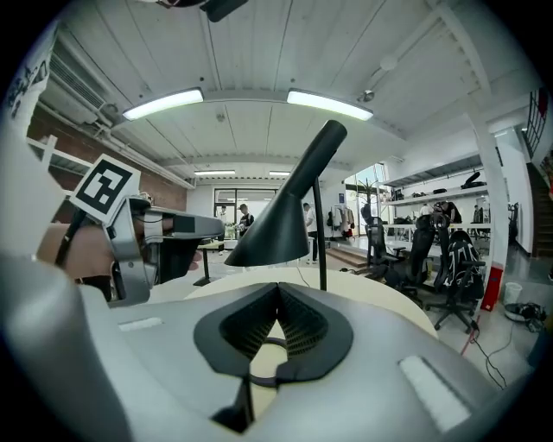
**Is the thin stem at (320, 234) or is the point at (346, 171) the farther one from the camera?**
the point at (346, 171)

**Can you measure the thin stem at (320, 234) to the point at (377, 219) (centimetres)? A rough figure will do. Say it as you would aloud.**
one hundred ninety-three centimetres

**Camera distance of the point at (225, 160) (centimetres)? A rough figure will do. Say it as you would aloud.**
two hundred seventy-seven centimetres

**For this image, determine the depth of the point at (236, 196). Answer in centimetres. A rough figure will do. Say it as you would aloud.**
three hundred ninety-nine centimetres

**The point at (381, 148) is how far from the camera (centimetres)? A rough figure will do. Say it as you would aloud.**
two hundred fifteen centimetres

